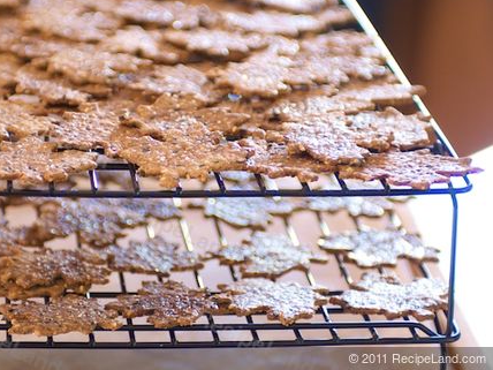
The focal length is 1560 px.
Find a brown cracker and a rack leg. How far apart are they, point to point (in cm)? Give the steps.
Brown cracker: at (29, 161), depth ~ 72.2 cm
Rack leg: at (452, 269), depth ~ 74.6 cm
Gap across the image ~ 20.6 cm
Depth gap = 74.6 - 72.2 = 2.4 cm
Straight-line distance = sqrt(gap across the image**2 + depth gap**2) = sqrt(20.6**2 + 2.4**2) = 20.7 cm
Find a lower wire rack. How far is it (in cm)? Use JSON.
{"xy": [210, 330], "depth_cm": 75.0}
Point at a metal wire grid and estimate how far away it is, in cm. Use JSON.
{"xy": [220, 187], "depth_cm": 70.6}
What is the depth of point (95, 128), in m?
0.756
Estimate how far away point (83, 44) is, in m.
0.877
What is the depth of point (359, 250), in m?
0.855
